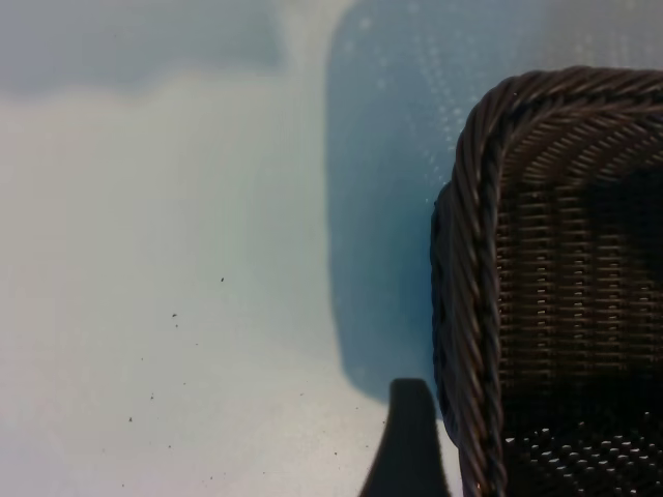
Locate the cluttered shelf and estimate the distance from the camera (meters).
I don't see any cluttered shelf in this image.

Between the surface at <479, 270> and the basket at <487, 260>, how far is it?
Approx. 0.005 meters

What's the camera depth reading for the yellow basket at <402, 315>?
This photo doesn't show any yellow basket.

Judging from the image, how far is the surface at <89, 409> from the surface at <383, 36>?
Approx. 0.201 meters

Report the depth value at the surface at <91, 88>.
Approx. 0.210 meters

